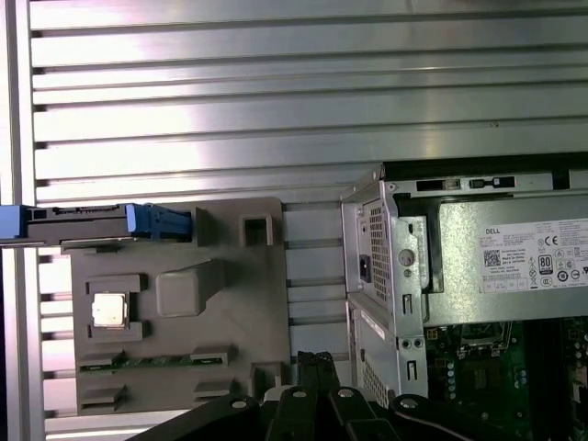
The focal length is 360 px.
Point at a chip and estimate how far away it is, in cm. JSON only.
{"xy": [107, 310], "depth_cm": 35.2}
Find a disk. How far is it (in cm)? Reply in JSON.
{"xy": [92, 223], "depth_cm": 22.2}
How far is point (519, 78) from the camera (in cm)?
39.1
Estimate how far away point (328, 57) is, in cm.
38.5
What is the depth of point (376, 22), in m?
0.387
